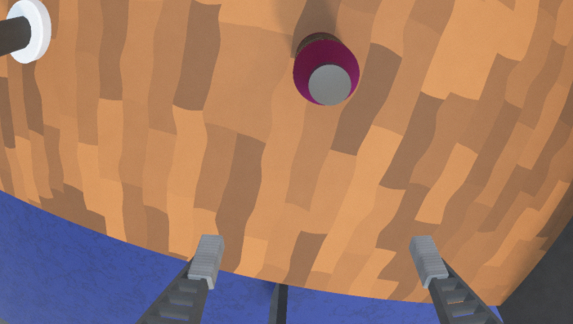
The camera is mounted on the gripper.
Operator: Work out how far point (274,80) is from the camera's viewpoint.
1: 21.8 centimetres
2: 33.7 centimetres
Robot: 2
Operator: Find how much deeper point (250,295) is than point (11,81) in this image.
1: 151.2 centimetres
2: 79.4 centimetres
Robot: 1
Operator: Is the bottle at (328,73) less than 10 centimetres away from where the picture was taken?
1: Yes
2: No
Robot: 2
